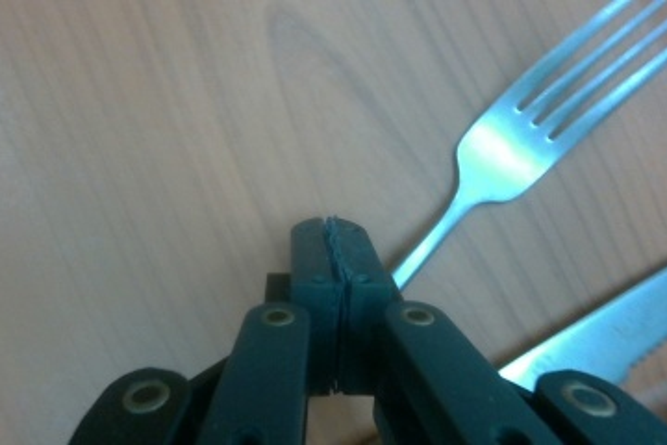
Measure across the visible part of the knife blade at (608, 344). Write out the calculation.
Real span ≈ 1.9 cm
Endpoints: (589, 313), (626, 373)
Span in pixels = √((626 − 589)² + (373 − 313)²) = 70 px
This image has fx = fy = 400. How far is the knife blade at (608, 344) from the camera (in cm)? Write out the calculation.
Depth = focal length × real span / span in pixels = 400 × 1.9 / 70 = 10.9 cm
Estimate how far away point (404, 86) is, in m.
0.113
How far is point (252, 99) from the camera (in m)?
0.113
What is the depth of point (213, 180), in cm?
11.2
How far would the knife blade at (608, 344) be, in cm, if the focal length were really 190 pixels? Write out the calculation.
Depth = focal length × real span / span in pixels = 190 × 1.9 / 70 = 5.2 cm
